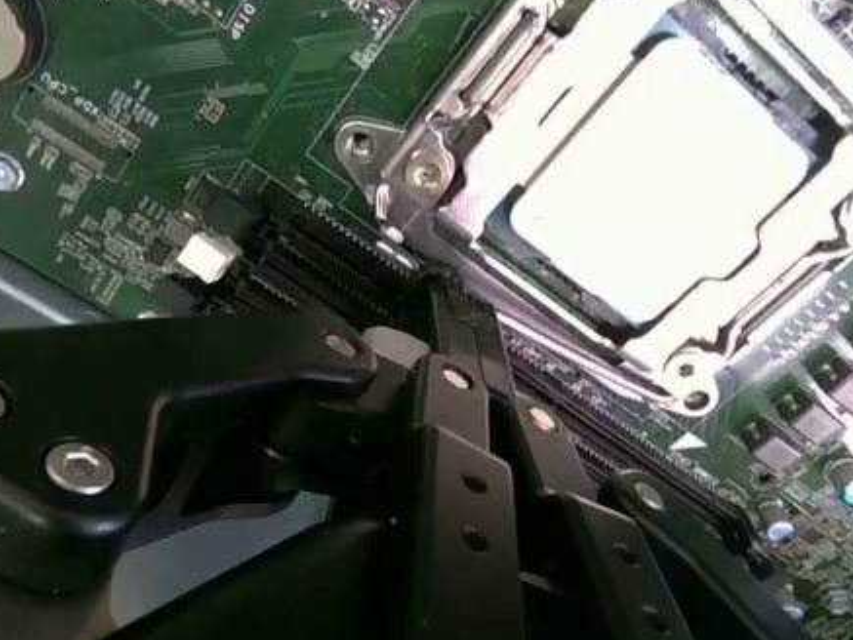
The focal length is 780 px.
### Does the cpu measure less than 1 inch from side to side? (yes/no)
no

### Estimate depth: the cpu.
About 5.5 inches.

